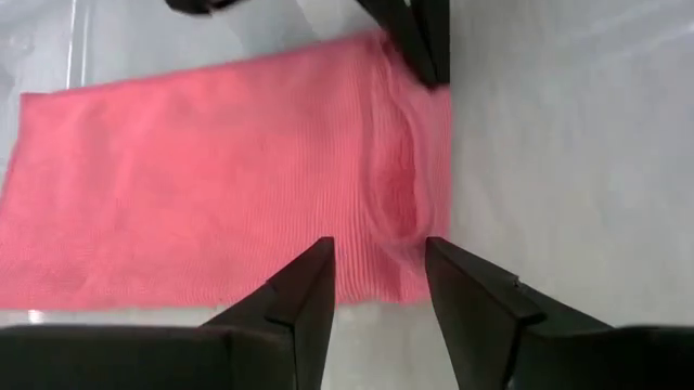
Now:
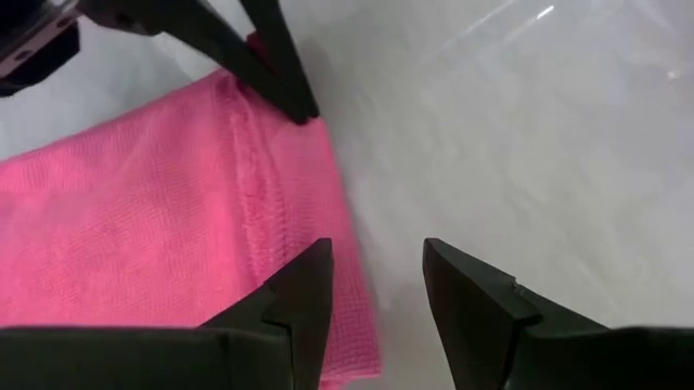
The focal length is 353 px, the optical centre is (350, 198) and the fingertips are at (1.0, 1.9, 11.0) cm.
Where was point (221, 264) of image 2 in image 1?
[340, 188]
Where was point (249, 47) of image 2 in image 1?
[415, 13]
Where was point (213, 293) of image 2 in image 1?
[330, 205]
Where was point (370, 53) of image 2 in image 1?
[504, 32]
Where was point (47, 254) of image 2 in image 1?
[210, 148]
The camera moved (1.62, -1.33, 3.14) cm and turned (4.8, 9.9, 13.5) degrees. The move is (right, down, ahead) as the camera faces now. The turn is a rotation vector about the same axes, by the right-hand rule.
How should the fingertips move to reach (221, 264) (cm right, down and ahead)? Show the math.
In image 1: (340, 188)
Lens distortion: small
Corrected for the turn = (340, 188) rotated by (-4.8, -9.9, -13.5) degrees = (280, 227)
Parallax in x = 280 - 221 = 59 px
Pixels from centre = 280 - 350 = -70 px
Depth = (focal length × move right - pixels from centre × move ahead) / parallax = (353 × 1.62 - (-70) × 3.14) / 59 = (571.86 - (-219.8)) / 59 = 791.66 / 59 = 13.4 cm
Right of the camera = (x - centre x) × depth / focal length = (221 - 350) × 13.4 / 353 = -4.9 cm
Down from the camera = (y - centre y) × depth / focal length = (264 - 198) × 13.4 / 353 = 2.5 cm
From the fingertips = (right, down, depth) - fingertips = (-4.9, 2.5, 13.4) - (1.0, 1.9, 11.0) = (-5.9, 0.6, 2.4) cm
If I closed now, would that point be between the fingertips? no
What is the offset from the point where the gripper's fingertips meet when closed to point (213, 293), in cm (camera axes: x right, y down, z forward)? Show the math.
In image 1: (330, 205)
Lens distortion: small
Corrected for the turn = (330, 205) rotated by (-4.8, -9.9, -13.5) degrees = (274, 247)
Parallax in x = 274 - 213 = 61 px
Pixels from centre = 274 - 350 = -76 px
Depth = (focal length × move right - pixels from centre × move ahead) / parallax = (353 × 1.62 - (-76) × 3.14) / 61 = (571.86 - (-238.64)) / 61 = 810.5 / 61 = 13.3 cm
Right of the camera = (x - centre x) × depth / focal length = (213 - 350) × 13.3 / 353 = -5.2 cm
Down from the camera = (y - centre y) × depth / focal length = (293 - 198) × 13.3 / 353 = 3.6 cm
From the fingertips = (right, down, depth) - fingertips = (-5.2, 3.6, 13.3) - (1.0, 1.9, 11.0) = (-6.2, 1.7, 2.3) cm
If I closed now, would that point be between the fingertips? no
